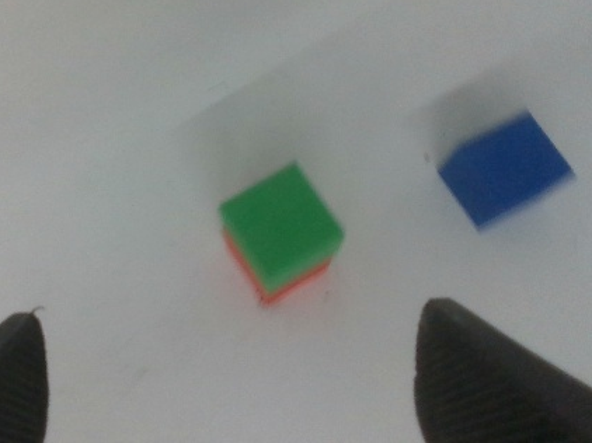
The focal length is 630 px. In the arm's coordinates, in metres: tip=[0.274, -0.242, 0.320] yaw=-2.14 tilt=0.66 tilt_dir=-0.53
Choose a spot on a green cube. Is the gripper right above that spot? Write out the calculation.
Green cube: at (284, 233)
Going straight down, the gripper lands at: (240, 377)
Error right in the image ≈ 0.025 m
Error up in the image ≈ 0.070 m
Image right, in the arm's axes = (cos(yaw), sin(yaw)) = (cos(-2.14), sin(-2.14)) = (-0.539, -0.842)
Image up, in the arm's axes = (-sin(yaw), cos(yaw)) = (0.842, -0.539)
Move = error right × image right + error up × image up = 0.025 × (-0.539, -0.842) + 0.070 × (0.842, -0.539) = (0.045, -0.059) m
New position = tip + move = (0.274, -0.242) + (0.045, -0.059) = (0.319, -0.301) m
Distance to move = √(0.045² + (-0.059)²) = 0.074 m
Lined up (within 0.02 m)? 0.074 ≥ 0.02, so no
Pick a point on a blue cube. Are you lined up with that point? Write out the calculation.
Blue cube: at (508, 164)
Going straight down, the gripper lands at: (240, 377)
Error right in the image ≈ 0.168 m
Error up in the image ≈ 0.120 m
Image right, in the arm's axes = (cos(yaw), sin(yaw)) = (cos(-2.14), sin(-2.14)) = (-0.539, -0.842)
Image up, in the arm's axes = (-sin(yaw), cos(yaw)) = (0.842, -0.539)
Move = error right × image right + error up × image up = 0.168 × (-0.539, -0.842) + 0.120 × (0.842, -0.539) = (0.010, -0.206) m
New position = tip + move = (0.274, -0.242) + (0.010, -0.206) = (0.284, -0.448) m
Distance to move = √(0.010² + (-0.206)²) = 0.206 m
Lined up (within 0.02 m)? 0.206 ≥ 0.02, so no
